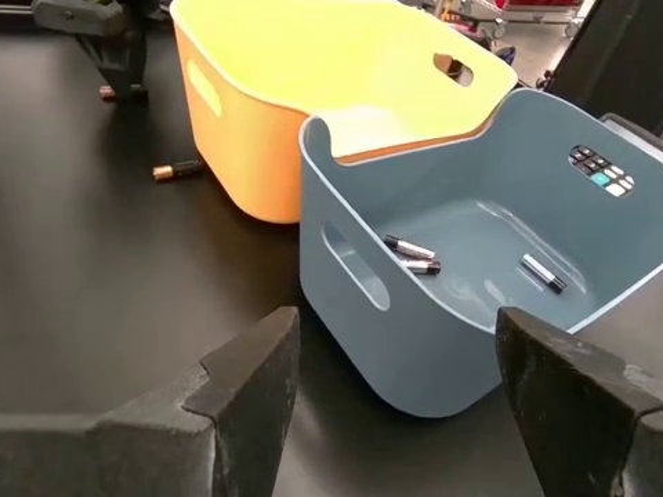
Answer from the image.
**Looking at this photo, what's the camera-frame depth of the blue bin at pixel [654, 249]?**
33.2 cm

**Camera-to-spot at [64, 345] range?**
27.2 cm

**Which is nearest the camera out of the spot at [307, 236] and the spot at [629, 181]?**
The spot at [307, 236]

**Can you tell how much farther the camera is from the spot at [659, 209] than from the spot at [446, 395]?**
8.6 cm

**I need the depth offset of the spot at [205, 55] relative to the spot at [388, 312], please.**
8.5 cm

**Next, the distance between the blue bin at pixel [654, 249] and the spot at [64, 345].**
41.8 cm

